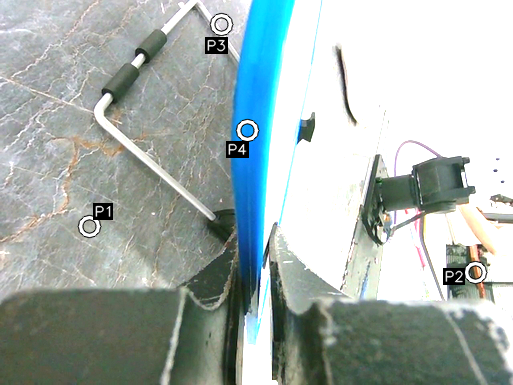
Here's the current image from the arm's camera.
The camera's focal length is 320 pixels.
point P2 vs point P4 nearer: Point P4
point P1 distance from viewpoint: 162 mm
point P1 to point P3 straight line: 216 mm
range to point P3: 284 mm
